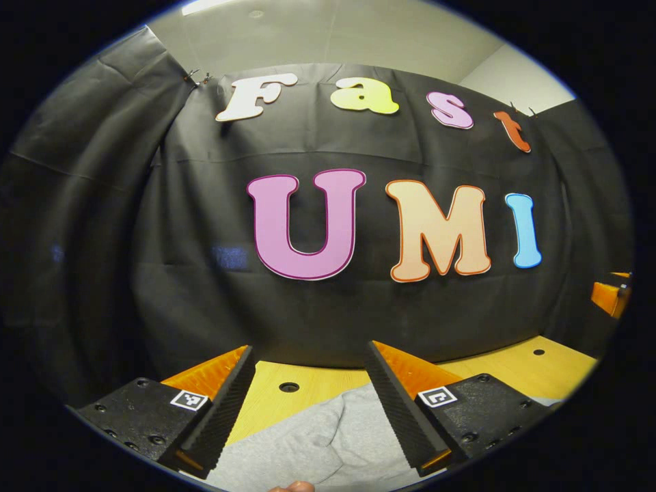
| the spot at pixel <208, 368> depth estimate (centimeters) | 9.2 |
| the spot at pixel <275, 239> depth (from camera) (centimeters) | 57.8 |
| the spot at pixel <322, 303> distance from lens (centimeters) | 57.3 |
